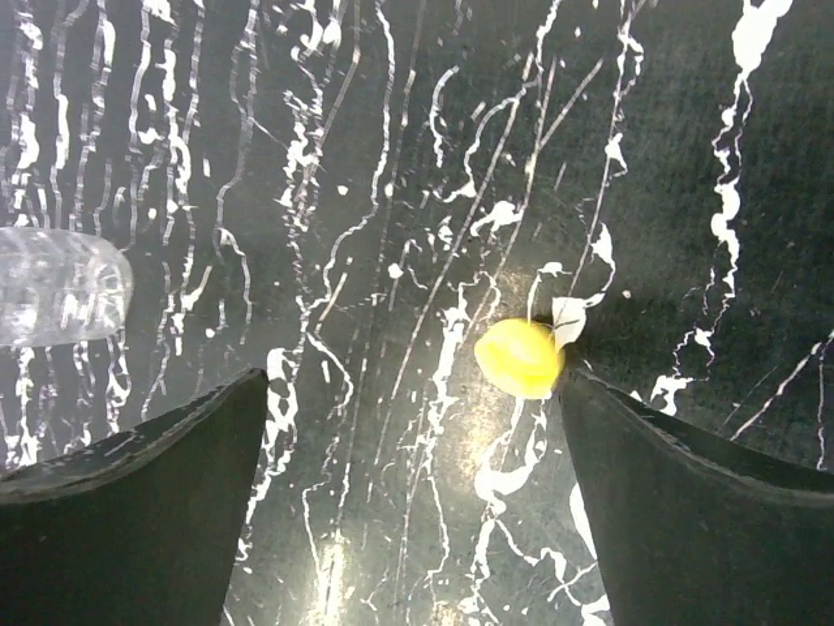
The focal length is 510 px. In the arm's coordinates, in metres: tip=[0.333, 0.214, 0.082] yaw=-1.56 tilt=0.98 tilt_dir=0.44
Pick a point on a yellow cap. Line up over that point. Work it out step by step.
Yellow cap: pixel (519, 357)
Spot straight below the gripper: (489, 368)
Gap right in the image ≈ 0.012 m
Gap up in the image ≈ 0.004 m
Image right, in the arm's axes = (cos(yaw), sin(yaw)) = (cos(-1.56), sin(-1.56)) = (0.011, -1.000)
Image up, in the arm's axes = (-sin(yaw), cos(yaw)) = (1.000, 0.011)
Move = gap right × image right + gap up × image up = 0.012 × (0.011, -1.000) + 0.004 × (1.000, 0.011) = (0.004, -0.012) m
Goal = tip + move = (0.333, 0.214) + (0.004, -0.012) = (0.337, 0.202) m
Length of the move = √(0.004² + (-0.012)²) = 0.013 m
Already lined up (within 0.02 m)? 0.013 < 0.02, so yes
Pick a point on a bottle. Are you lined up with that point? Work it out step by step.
Bottle: pixel (65, 281)
Spot straight below the gripper: (489, 368)
Gap right in the image ≈ -0.263 m
Gap up in the image ≈ 0.041 m
Image right, in the arm's axes = (cos(yaw), sin(yaw)) = (cos(-1.56), sin(-1.56)) = (0.011, -1.000)
Image up, in the arm's axes = (-sin(yaw), cos(yaw)) = (1.000, 0.011)
Move = gap right × image right + gap up × image up = -0.263 × (0.011, -1.000) + 0.041 × (1.000, 0.011) = (0.038, 0.263) m
Goal = tip + move = (0.333, 0.214) + (0.038, 0.263) = (0.371, 0.477) m
Length of the move = √(0.038² + 0.263²) = 0.266 m
Lined up (within 0.02 m)? 0.266 ≥ 0.02, so no
